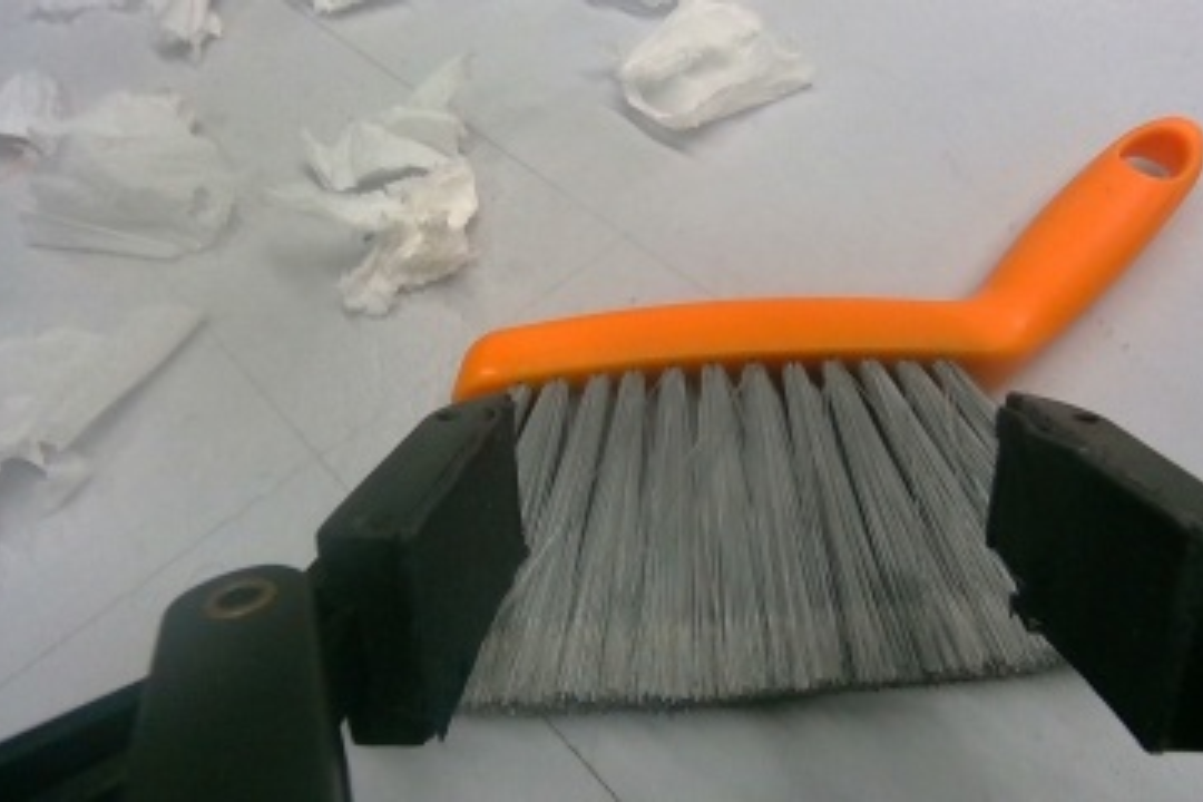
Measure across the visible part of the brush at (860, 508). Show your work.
True span ≈ 7.8 cm
Opposite edges: (794, 300), (916, 682)
Span in pixels = √((916 - 794)² + (682 - 300)²) = 401 px
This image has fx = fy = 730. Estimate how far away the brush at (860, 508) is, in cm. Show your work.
Depth = focal length · true span / span in pixels = 730 · 7.8 / 401 = 14.2 cm
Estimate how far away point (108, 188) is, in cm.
18.0
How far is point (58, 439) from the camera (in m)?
0.154
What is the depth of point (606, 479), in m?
0.126
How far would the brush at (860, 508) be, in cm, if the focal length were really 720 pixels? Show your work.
Depth = focal length · true span / span in pixels = 720 · 7.8 / 401 = 14.0 cm
